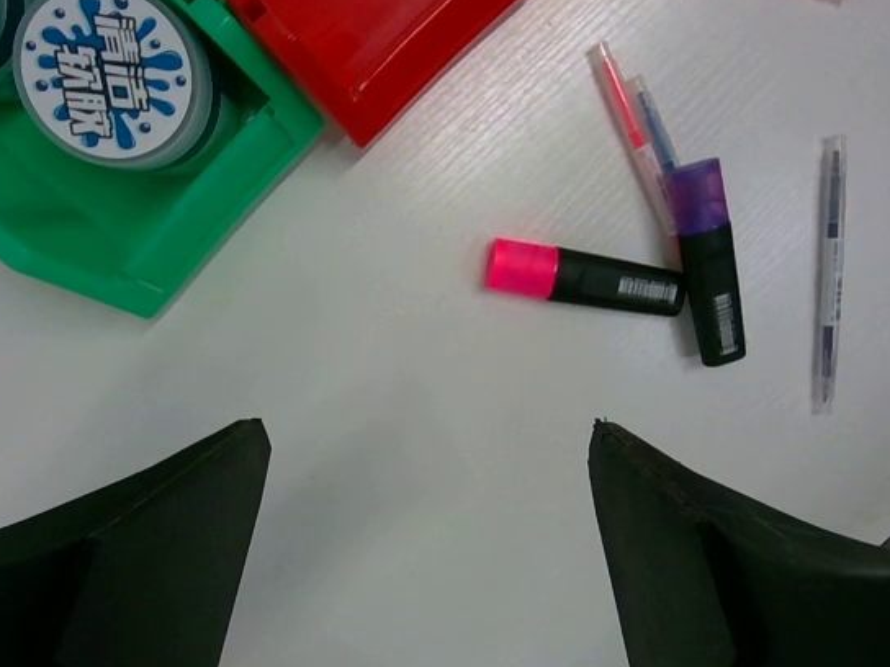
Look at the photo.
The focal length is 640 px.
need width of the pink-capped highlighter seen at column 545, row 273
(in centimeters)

Approx. 2.5 cm

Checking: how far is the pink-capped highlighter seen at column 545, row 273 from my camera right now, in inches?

Approx. 12.5 in

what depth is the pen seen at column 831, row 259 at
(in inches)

Approx. 13.6 in

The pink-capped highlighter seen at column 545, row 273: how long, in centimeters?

Approx. 10.6 cm

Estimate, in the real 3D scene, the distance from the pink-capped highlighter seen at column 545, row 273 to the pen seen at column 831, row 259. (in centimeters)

Approx. 16.3 cm

